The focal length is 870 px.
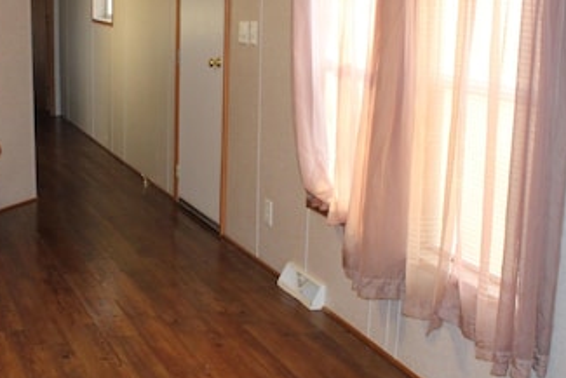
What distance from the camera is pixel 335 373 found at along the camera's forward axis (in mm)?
3436

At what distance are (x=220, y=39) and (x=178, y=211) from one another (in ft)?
4.26

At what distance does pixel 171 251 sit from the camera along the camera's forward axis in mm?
4902

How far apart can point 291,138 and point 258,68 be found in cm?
52

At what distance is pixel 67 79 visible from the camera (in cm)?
917

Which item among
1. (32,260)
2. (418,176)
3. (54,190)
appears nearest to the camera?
(418,176)

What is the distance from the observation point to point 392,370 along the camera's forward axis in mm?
3490

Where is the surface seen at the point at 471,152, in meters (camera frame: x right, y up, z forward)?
(0.60, 0.12, 2.86)

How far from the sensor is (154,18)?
6299 millimetres

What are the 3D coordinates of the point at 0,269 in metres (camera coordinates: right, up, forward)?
(-1.48, -0.42, 4.46)

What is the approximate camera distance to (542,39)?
2.49 meters

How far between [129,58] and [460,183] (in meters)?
4.59

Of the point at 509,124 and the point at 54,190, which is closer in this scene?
the point at 509,124

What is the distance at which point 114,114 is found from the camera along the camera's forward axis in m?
7.45

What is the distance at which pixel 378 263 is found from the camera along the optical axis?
330cm

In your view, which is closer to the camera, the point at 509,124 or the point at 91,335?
the point at 509,124

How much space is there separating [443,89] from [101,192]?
12.2ft

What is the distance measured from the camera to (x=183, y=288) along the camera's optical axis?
4.33 metres

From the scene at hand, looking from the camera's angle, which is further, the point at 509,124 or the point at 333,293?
the point at 333,293

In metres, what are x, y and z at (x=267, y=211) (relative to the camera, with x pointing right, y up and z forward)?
(-0.09, -0.12, 4.62)

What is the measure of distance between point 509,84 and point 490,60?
0.09m

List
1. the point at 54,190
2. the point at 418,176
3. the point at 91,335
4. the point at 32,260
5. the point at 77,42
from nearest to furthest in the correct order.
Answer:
the point at 418,176 → the point at 91,335 → the point at 32,260 → the point at 54,190 → the point at 77,42

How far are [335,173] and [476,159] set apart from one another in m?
0.93
